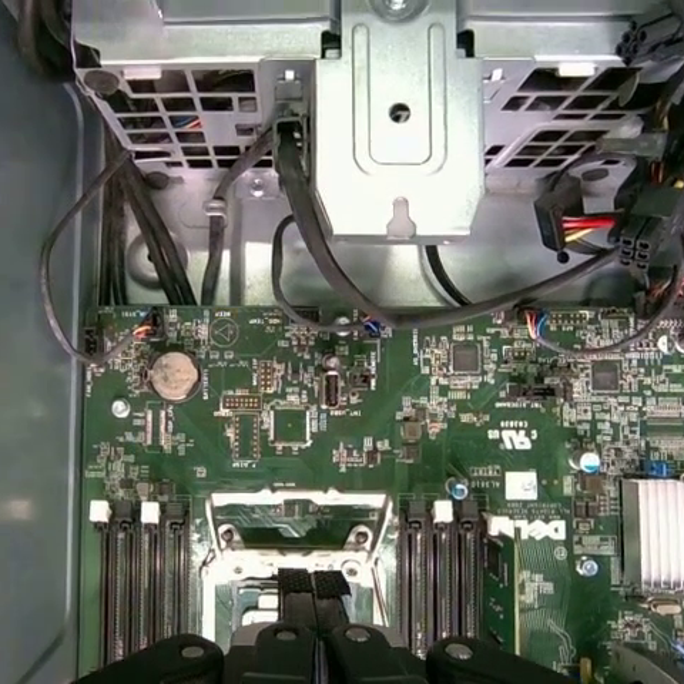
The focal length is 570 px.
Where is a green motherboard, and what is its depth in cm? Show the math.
Location: (446, 466)
Edges: (83, 488), (621, 499)
Apparent size = √((621 − 83)² + (499 − 488)²) = 538 px
True size ≈ 22.6 cm
Distance from the camera = focal length × true size ÷ apparent size = 570 × 22.6 ÷ 538 = 23.9 cm
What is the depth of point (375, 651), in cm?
9.9
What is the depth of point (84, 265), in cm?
24.6
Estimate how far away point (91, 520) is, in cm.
23.8
